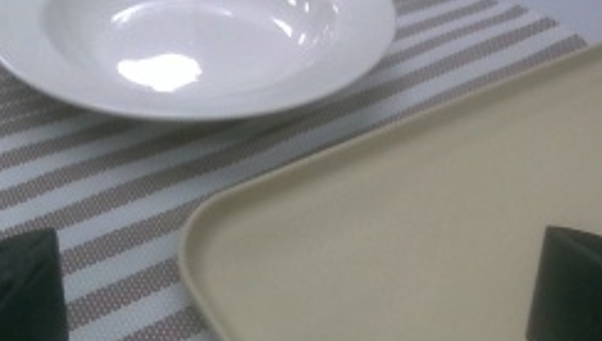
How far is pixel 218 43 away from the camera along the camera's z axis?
30.4 cm

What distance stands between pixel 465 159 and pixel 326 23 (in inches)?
4.15

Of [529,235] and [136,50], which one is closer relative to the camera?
[529,235]

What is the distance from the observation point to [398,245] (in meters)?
0.218

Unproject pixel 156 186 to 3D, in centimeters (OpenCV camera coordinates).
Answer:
(-6.2, 0.7, 22.6)

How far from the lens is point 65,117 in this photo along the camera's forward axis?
25.4 centimetres

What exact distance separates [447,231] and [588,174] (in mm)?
87

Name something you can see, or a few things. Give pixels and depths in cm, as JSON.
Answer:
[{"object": "tray", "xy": [413, 228], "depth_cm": 22.5}]

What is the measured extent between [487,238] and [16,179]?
0.200 metres

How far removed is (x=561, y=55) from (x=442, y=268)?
0.193 metres

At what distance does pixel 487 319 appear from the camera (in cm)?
19.9

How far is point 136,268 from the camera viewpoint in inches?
7.65

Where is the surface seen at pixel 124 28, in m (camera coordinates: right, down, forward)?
(-0.101, -0.081, 0.305)

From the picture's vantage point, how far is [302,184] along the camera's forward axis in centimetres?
22.8

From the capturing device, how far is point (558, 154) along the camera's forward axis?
0.274 meters

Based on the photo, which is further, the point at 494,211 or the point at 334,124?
the point at 334,124

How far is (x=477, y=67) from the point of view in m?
0.321
